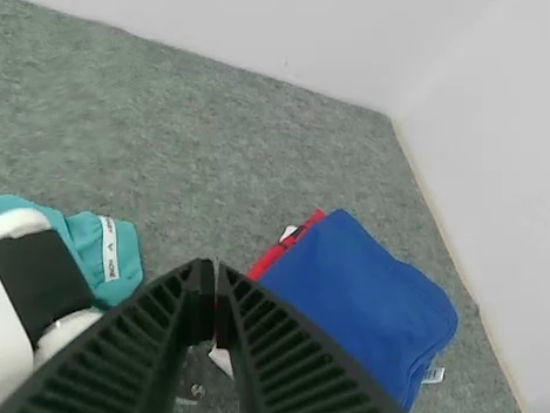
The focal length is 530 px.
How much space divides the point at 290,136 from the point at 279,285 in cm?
25.2

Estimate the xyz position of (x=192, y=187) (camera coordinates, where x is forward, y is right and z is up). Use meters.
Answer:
(0.484, -0.076, 0.018)

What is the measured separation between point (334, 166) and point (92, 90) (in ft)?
0.921

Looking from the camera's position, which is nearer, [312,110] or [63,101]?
[63,101]

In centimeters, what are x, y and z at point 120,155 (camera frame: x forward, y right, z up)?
(46.1, -13.7, 4.5)

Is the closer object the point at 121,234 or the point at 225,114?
the point at 121,234

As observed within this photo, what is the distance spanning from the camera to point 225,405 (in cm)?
37.5

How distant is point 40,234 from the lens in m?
0.174

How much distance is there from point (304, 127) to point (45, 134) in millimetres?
305

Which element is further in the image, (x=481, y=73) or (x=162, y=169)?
(x=481, y=73)

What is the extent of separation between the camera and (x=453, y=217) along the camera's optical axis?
640 millimetres

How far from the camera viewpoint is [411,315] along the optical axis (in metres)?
0.432

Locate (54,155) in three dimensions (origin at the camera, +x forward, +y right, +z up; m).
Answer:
(0.426, -0.181, 0.042)

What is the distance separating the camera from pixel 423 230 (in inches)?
24.81

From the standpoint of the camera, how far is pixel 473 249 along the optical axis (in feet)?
2.004

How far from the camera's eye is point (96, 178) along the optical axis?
1.421 feet

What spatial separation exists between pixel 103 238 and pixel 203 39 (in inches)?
12.12

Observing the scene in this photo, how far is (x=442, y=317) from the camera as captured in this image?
1.442 feet

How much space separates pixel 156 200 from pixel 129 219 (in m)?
0.035

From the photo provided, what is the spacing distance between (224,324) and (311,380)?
34 mm

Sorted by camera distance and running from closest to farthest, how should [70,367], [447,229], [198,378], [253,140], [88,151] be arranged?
1. [70,367]
2. [198,378]
3. [88,151]
4. [253,140]
5. [447,229]

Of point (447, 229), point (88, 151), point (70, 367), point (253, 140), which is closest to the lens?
point (70, 367)

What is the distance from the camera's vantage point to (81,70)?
0.499 m
